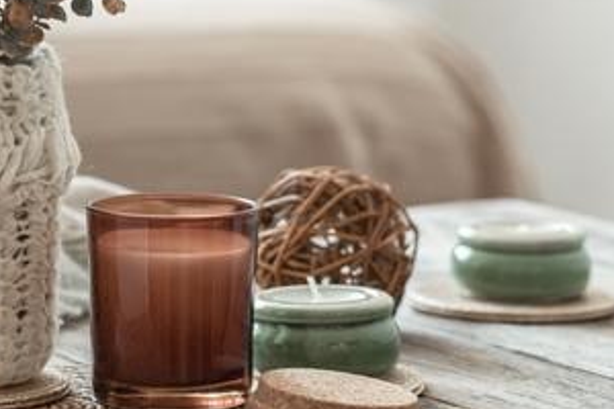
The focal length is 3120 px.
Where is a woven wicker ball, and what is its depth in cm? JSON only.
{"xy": [334, 232], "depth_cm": 161.6}
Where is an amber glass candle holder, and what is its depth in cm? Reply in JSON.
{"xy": [170, 301], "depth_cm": 139.5}
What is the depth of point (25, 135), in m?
1.409
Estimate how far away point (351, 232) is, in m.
1.619
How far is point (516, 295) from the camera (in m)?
1.688
